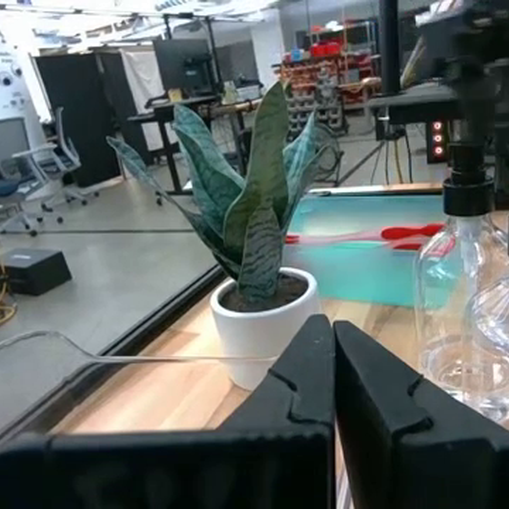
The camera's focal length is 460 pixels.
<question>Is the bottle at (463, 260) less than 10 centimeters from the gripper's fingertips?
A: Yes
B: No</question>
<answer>B</answer>
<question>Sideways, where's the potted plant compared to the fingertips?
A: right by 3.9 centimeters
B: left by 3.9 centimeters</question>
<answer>B</answer>
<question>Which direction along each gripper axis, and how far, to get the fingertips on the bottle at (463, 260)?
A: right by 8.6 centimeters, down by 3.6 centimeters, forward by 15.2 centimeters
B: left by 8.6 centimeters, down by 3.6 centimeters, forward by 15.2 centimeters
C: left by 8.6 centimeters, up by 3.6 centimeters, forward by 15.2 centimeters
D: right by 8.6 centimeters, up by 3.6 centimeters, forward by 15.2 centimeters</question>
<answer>A</answer>
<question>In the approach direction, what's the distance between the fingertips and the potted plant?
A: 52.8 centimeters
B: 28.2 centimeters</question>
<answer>B</answer>
